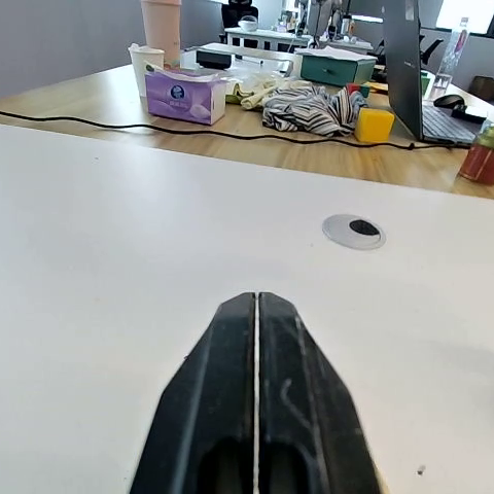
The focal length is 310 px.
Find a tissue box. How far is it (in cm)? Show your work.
Pixel: (176, 95)
Edge pixels: (146, 90), (224, 102)
Apparent span = √((224 - 146)² + (102 - 90)²) = 79 px
Physical span ≈ 14.5 cm
Distance from the camera = focal length × physical span / apparent span = 310 × 14.5 / 79 = 56.9 cm
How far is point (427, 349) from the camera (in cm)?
20.2
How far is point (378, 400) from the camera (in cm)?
17.1
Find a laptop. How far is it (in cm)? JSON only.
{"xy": [430, 124], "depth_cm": 69.0}
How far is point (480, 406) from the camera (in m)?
0.17
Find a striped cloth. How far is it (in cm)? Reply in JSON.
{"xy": [305, 108], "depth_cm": 60.7}
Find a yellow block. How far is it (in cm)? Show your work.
Pixel: (376, 122)
Edge pixels: (358, 123), (390, 128)
Apparent span = √((390 - 358)² + (128 - 123)²) = 32 px
Physical span ≈ 5.9 cm
Distance from the camera = focal length × physical span / apparent span = 310 × 5.9 / 32 = 57.2 cm
